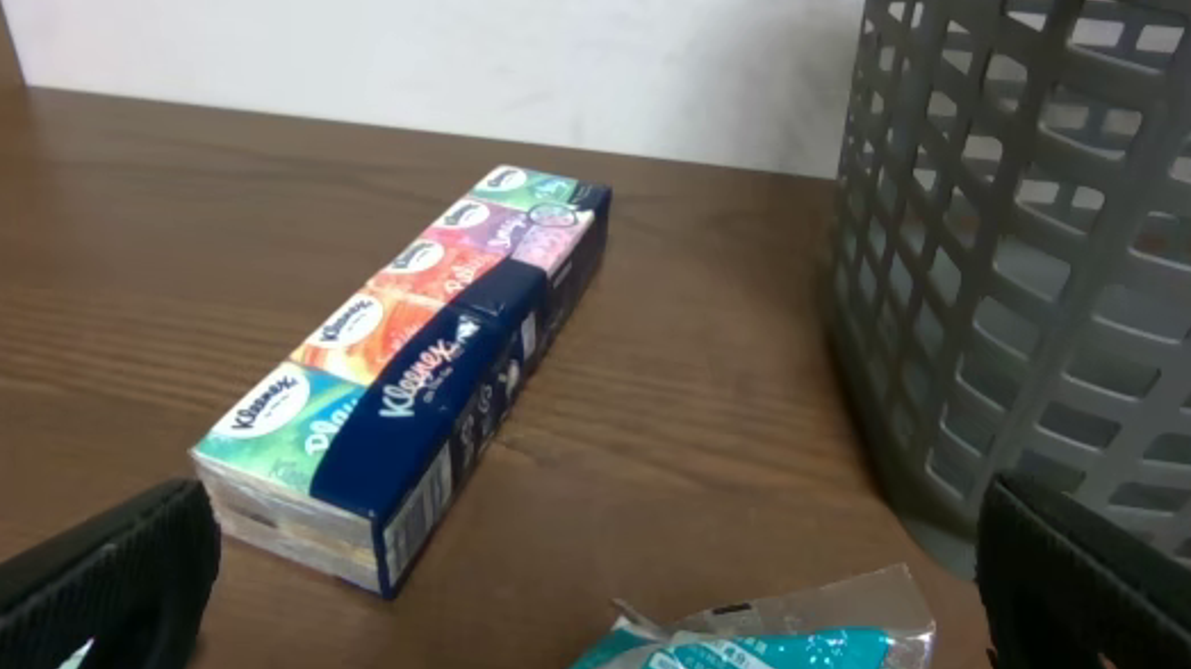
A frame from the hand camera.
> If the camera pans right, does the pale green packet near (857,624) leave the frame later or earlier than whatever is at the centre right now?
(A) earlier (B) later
B
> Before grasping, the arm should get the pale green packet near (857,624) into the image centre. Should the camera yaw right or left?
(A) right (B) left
A
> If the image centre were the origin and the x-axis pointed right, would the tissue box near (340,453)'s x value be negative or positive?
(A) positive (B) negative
B
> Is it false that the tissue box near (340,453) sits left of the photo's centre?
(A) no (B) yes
A
